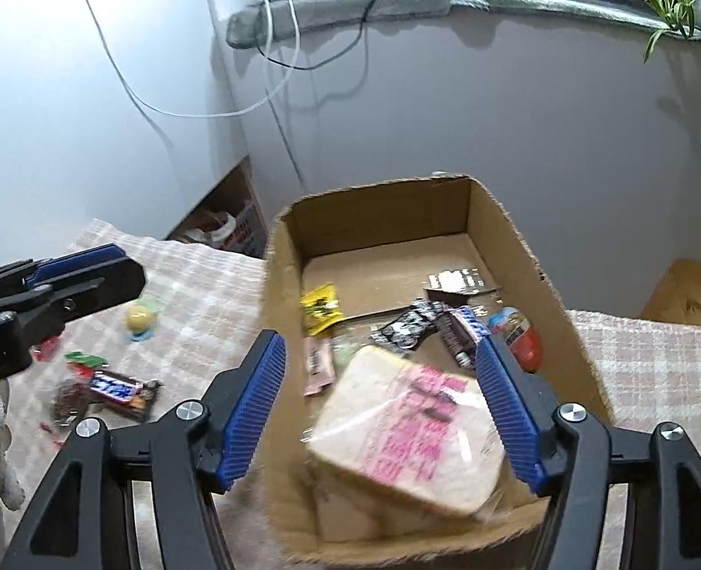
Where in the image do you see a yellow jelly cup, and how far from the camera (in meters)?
(140, 317), 0.295 meters

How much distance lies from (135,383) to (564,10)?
0.649m

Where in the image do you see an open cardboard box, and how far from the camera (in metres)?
(549,298), 0.198 metres

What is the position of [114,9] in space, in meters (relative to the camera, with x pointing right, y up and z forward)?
(-0.374, 0.396, 0.351)

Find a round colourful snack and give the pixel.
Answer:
(519, 336)

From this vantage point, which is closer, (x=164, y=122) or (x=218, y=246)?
(x=164, y=122)

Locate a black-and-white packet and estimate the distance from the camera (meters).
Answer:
(408, 324), 0.256 meters

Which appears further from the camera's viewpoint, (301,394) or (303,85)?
(303,85)

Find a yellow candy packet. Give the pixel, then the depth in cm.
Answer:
(320,308), 27.2 cm

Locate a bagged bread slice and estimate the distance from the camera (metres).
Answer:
(411,435), 0.176 metres

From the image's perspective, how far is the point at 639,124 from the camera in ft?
1.310

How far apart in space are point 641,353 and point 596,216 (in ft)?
1.456

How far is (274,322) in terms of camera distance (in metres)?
0.230

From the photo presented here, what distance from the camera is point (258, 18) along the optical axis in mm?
509

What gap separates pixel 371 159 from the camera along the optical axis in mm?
663

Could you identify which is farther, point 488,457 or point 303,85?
point 303,85

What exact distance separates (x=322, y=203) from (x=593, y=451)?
0.872ft

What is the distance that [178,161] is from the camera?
59.6cm

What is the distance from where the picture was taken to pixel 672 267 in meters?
0.536

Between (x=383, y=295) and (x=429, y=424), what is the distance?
0.412 feet

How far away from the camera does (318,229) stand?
0.310 m

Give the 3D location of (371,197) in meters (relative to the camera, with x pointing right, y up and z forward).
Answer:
(0.017, 0.071, 0.294)

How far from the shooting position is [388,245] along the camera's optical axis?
326mm
